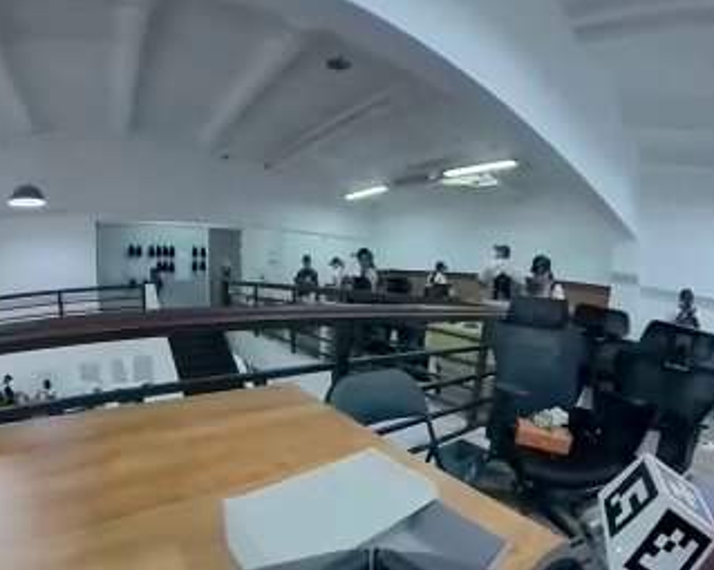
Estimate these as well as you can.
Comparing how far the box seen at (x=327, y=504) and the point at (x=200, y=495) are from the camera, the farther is the point at (x=200, y=495).
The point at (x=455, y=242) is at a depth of 650 centimetres.
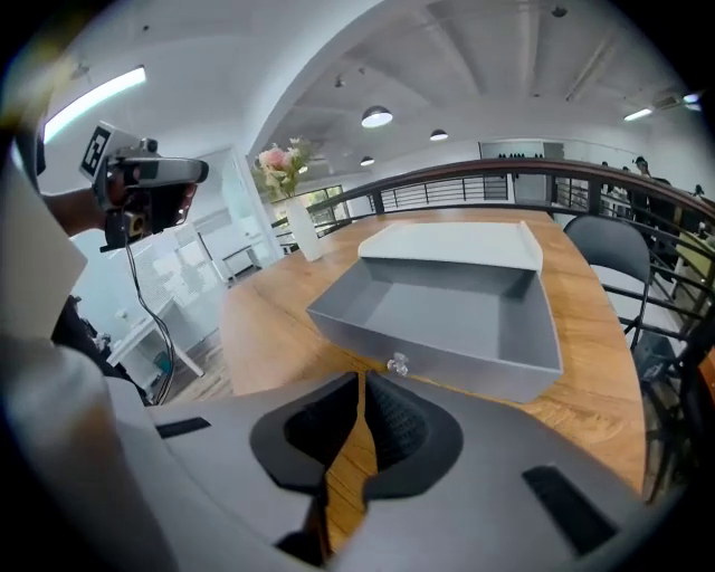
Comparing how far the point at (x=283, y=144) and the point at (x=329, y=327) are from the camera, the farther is the point at (x=283, y=144).
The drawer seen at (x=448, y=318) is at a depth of 21 centimetres.
